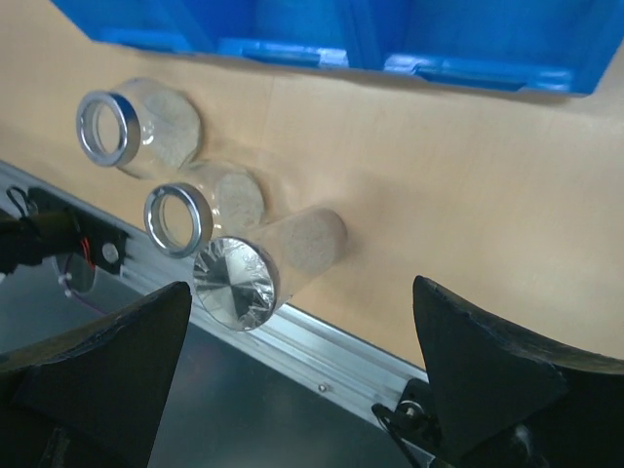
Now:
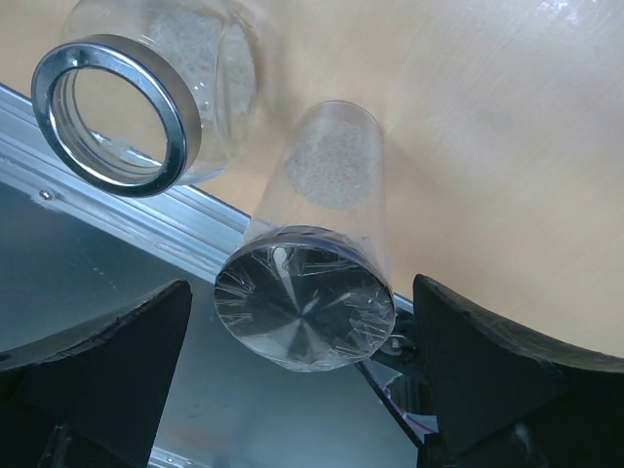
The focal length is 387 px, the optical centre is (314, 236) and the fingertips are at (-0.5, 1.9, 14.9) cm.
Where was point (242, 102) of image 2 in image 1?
[247, 213]
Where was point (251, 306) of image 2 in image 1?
[208, 283]
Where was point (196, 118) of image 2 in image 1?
[210, 218]
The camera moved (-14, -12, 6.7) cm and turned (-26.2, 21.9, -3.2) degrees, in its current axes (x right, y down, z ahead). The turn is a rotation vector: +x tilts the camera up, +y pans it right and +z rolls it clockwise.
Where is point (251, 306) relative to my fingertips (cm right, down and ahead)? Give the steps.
In image 1: (208, 283)
Lens distortion: small
With the camera's turn undone = (208, 283) rotated by (26.2, -21.9, 3.2) degrees = (6, 75)
Parallax in x = 6 − 251 = -245 px
Pixels from centre = 6 − 314 = -308 px
Depth = (focal length × move right − pixels from centre × move ahead) ÷ parallax = (387 × (-14) − (-308) × 6.7) ÷ (-245) = (-5418 − (-2063.6)) ÷ (-245) = -3354.4 ÷ (-245) = 13.7 cm
Right of the camera = (x − centre x) × depth ÷ focal length = (251 − 314) × 13.7 ÷ 387 = -2.2 cm
Down from the camera = (y − centre y) × depth ÷ focal length = (306 − 236) × 13.7 ÷ 387 = 2.5 cm
Offset = (right, down, depth) − fingertips = (-2.2, 2.5, 13.7) − (-0.5, 1.9, 14.9) = (-1.7, 0.6, -1.2) cm
Between the fingers? yes
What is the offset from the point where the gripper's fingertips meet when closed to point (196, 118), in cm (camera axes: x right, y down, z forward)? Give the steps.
In image 1: (210, 218)
Lens distortion: small
With the camera's turn undone = (210, 218) rotated by (26.2, -21.9, 3.2) degrees = (-9, -23)
Parallax in x = -9 − 196 = -205 px
Pixels from centre = -9 − 314 = -323 px
Depth = (focal length × move right − pixels from centre × move ahead) ÷ parallax = (387 × (-14) − (-323) × 6.7) ÷ (-205) = (-5418 − (-2164.1)) ÷ (-205) = -3253.9 ÷ (-205) = 15.9 cm
Right of the camera = (x − centre x) × depth ÷ focal length = (196 − 314) × 15.9 ÷ 387 = -4.8 cm
Down from the camera = (y − centre y) × depth ÷ focal length = (118 − 236) × 15.9 ÷ 387 = -4.8 cm
Offset = (right, down, depth) − fingertips = (-4.8, -4.8, 15.9) − (-0.5, 1.9, 14.9) = (-4.3, -6.7, 1.0) cm
Between the fingers? no
